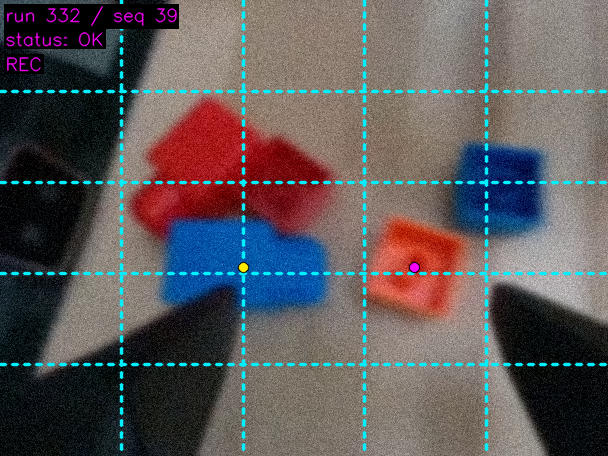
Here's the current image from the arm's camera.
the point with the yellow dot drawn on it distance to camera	14.9 cm
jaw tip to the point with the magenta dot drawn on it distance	5.7 cm
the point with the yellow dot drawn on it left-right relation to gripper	left
